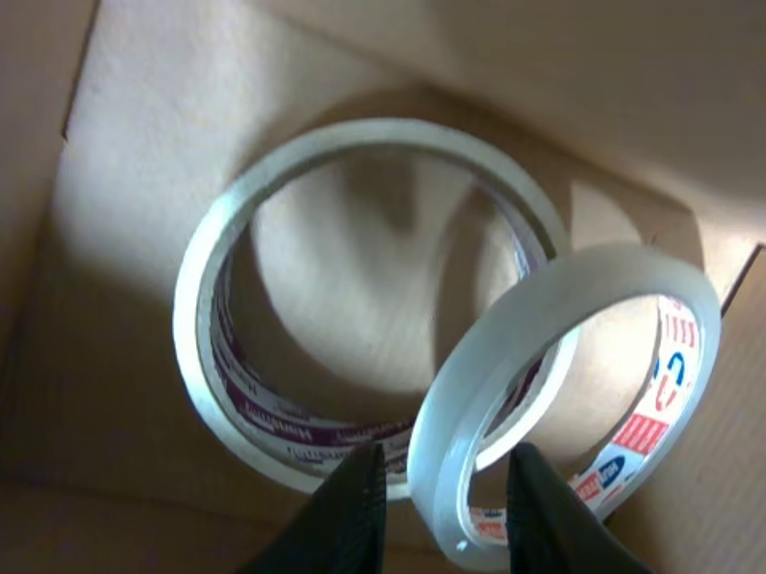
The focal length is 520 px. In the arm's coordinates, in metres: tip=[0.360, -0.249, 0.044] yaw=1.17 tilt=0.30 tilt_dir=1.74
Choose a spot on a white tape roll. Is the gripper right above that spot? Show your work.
White tape roll: at (610, 273)
Going straight down, the gripper lands at: (420, 427)
Gap right in the picture ≈ 0.040 m
Gap up in the picture ≈ 0.032 m
Picture right, in the arm's axes = (cos(yaw), sin(yaw)) = (cos(1.17), sin(1.17)) = (0.390, 0.921)
Picture up, in the arm's axes = (-sin(yaw), cos(yaw)) = (-0.921, 0.390)
Move = gap right × picture right + gap up × picture up = 0.040 × (0.390, 0.921) + 0.032 × (-0.921, 0.390) = (-0.014, 0.049) m
Goal = tip + move = (0.360, -0.249) + (-0.014, 0.049) = (0.346, -0.200) m
Distance to move = √((-0.014)² + 0.049²) = 0.051 m
Lined up (within 0.02 m)? 0.051 ≥ 0.02, so no
